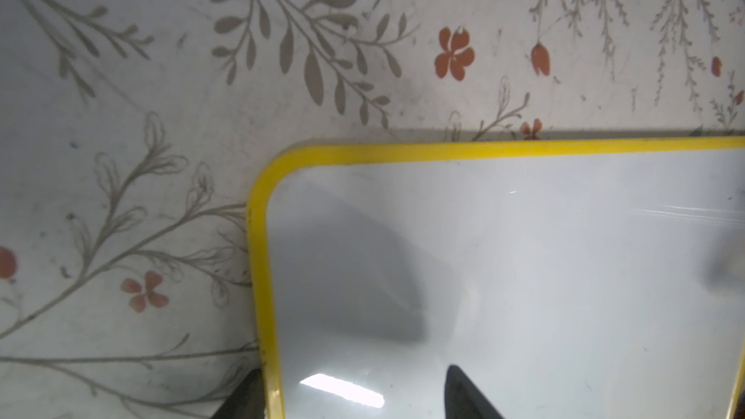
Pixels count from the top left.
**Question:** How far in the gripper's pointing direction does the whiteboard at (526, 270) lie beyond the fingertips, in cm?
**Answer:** Approximately 3.7 centimeters.

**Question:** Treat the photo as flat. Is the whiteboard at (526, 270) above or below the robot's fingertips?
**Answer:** Above.

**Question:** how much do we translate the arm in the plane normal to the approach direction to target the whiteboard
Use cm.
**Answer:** 7.6 centimeters to the right, then 1.7 centimeters up.

